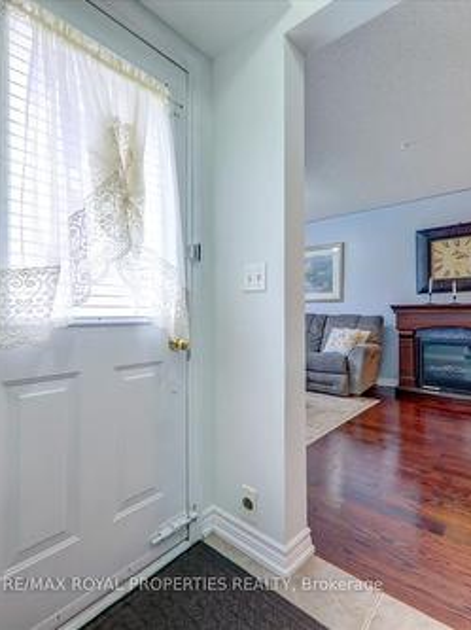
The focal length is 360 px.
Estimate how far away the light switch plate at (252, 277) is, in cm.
149.1
